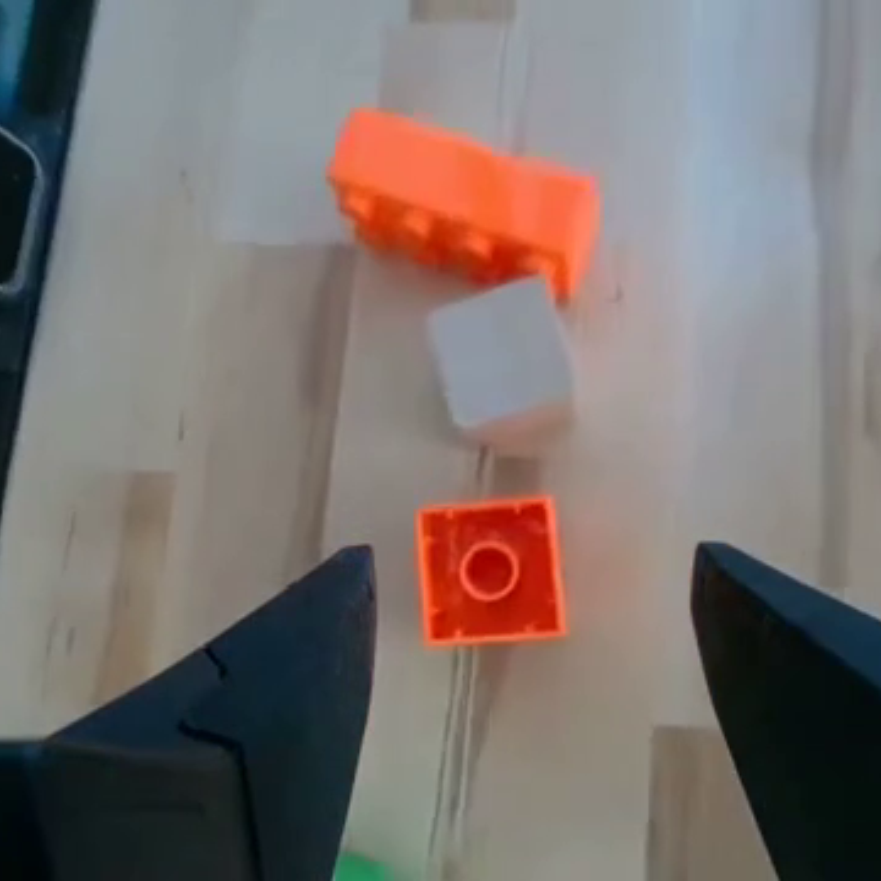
Query: Planning a pinch grasp on the tan cube: how wide is it? [inches]
Result: 1.2in.
Query: Estimate the distance that separates the tan cube located at (498, 368) and the small red-orange block located at (488, 571). [inches]
Result: 1.8in.
Query: Please report the distance between the lens and the tan cube. [inches]
Result: 7.1in.
Query: Find the depth of the longer red-orange block located at (466, 201). [inches]
Result: 7.3in.
Query: What depth would a depth sensor at the camera report for the small red-orange block located at (488, 571)? [inches]
Result: 7.2in.
